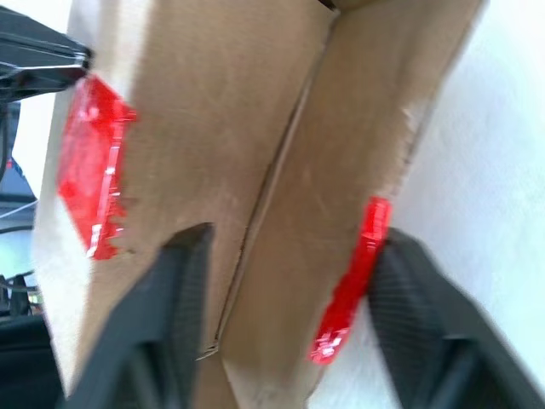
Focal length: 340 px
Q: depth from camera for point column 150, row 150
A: 9.4 cm.
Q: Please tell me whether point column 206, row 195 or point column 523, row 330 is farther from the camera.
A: Point column 206, row 195.
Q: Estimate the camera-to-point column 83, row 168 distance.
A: 10.1 cm.
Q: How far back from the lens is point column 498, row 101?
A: 8.7 cm.
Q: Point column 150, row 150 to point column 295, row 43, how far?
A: 6.4 cm.
